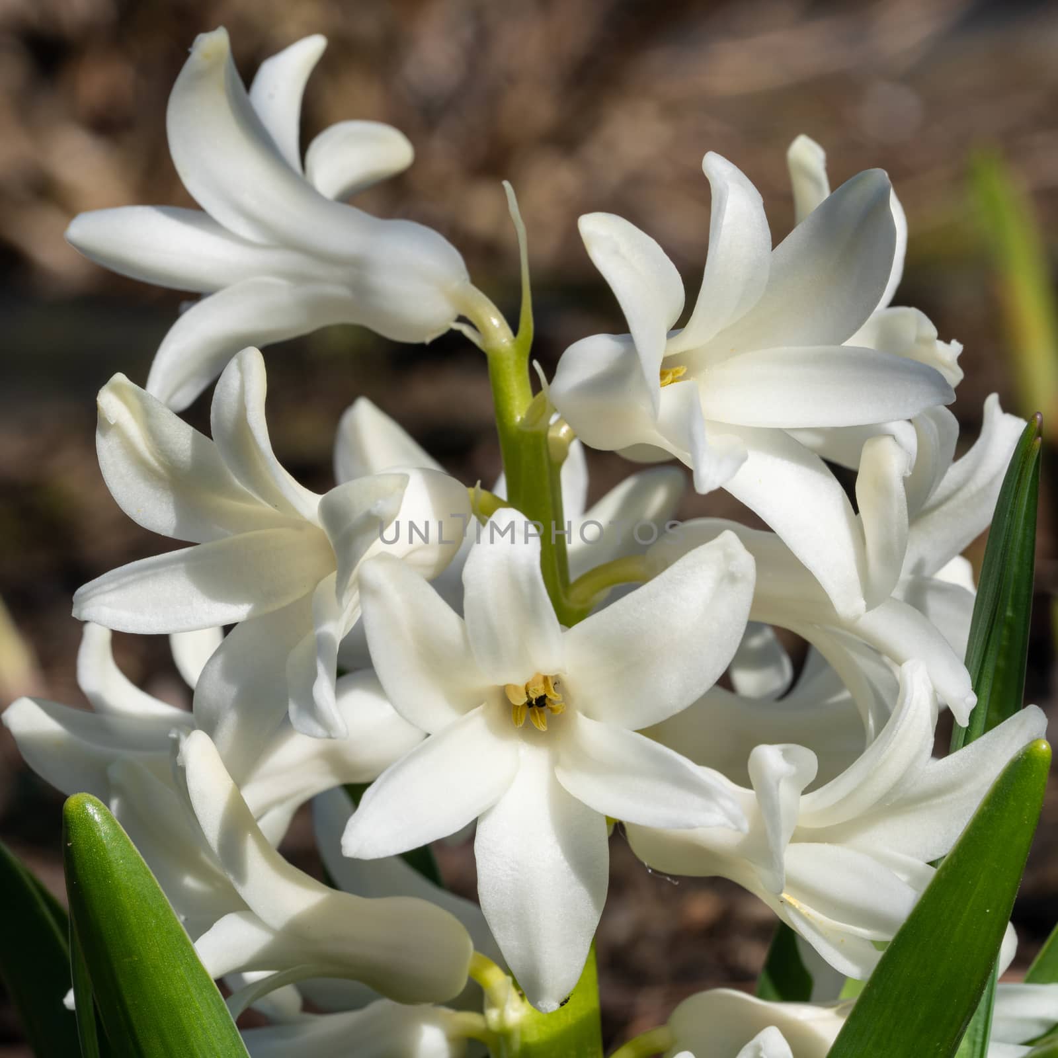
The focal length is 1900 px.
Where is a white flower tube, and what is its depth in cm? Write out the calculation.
Pixel: (542, 729)
Edge pixels: (512, 971), (533, 530)
Apparent size = √((533 − 512)² + (971 − 530)²) = 441 px
True size ≈ 3.5 cm
Depth = focal length × true size / apparent size = 1900 × 3.5 / 441 = 15.1 cm
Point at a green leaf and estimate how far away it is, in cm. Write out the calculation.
Pixel: (1005, 597)
Edge pixels: (983, 733), (1034, 416)
Apparent size = √((1034 − 983)² + (733 − 416)²) = 321 px
True size ≈ 2.8 cm
Depth = focal length × true size / apparent size = 1900 × 2.8 / 321 = 16.6 cm
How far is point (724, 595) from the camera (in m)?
0.147
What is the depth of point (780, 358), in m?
0.157
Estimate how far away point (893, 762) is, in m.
0.155
